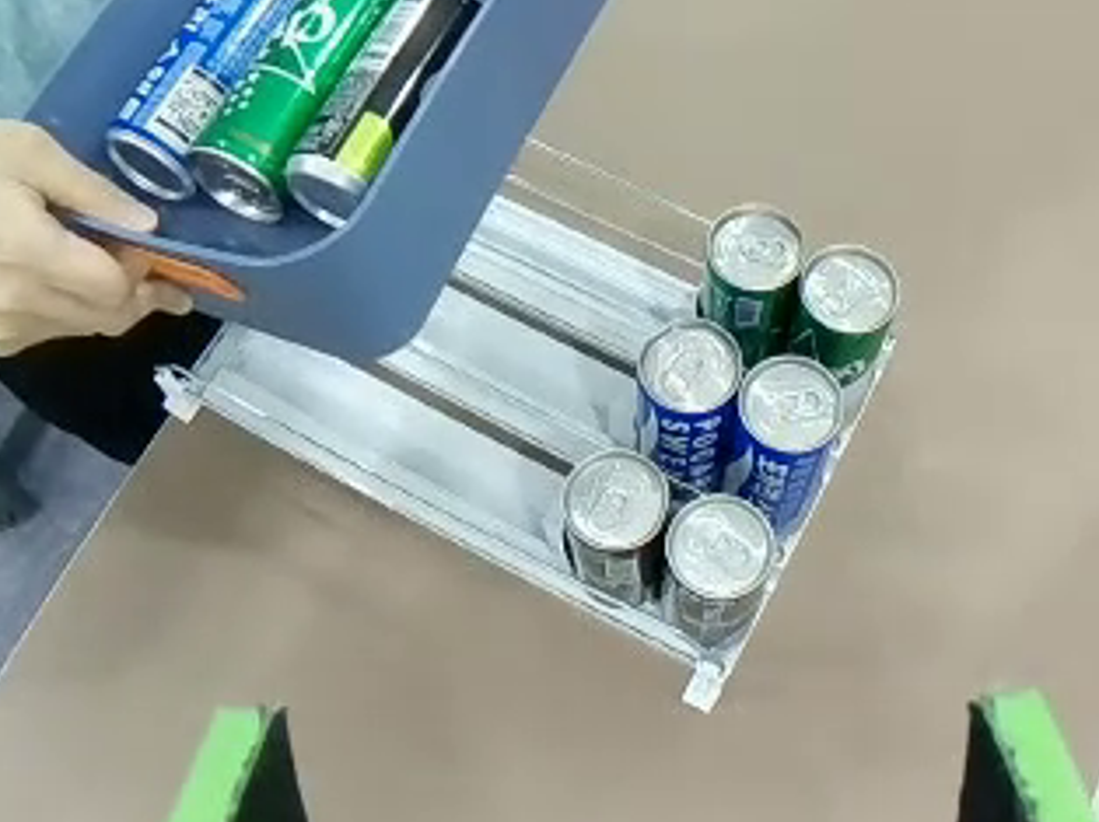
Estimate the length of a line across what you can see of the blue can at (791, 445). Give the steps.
True size ≈ 4.6 cm
Edges: (739, 428), (829, 458)
Size in pixels = √((829 - 739)² + (458 - 428)²) = 95 px
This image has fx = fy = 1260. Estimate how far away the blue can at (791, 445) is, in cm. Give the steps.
Depth = focal length · true size / size in pixels = 1260 · 4.6 / 95 = 61.0 cm
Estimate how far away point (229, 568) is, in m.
0.708
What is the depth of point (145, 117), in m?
0.553
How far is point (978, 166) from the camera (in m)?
0.841
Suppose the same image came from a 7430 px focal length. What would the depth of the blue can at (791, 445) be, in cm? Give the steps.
Depth = focal length · true size / size in pixels = 7430 · 4.6 / 95 = 359.8 cm
